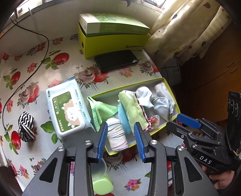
i need the depth for the striped rolled cloth seen at column 117, row 135
[centimetres] -> 20.3 cm.
I want the depth gap: how far behind the grey sock seen at column 162, row 105 is the black phone seen at column 116, row 60 (centimetres)? -> 5.5 cm.
Is the surface at column 117, row 141 nearer the camera than the shallow yellow-green box seen at column 173, row 98, or is it the reverse? -> The surface at column 117, row 141.
Along the viewing direction, how far away is the light green cloth seen at column 102, row 111 (centimetres)? -> 21.6 cm.
What is the distance between the camera and the surface at column 87, row 103 (centimetres)? -> 24.5 cm.
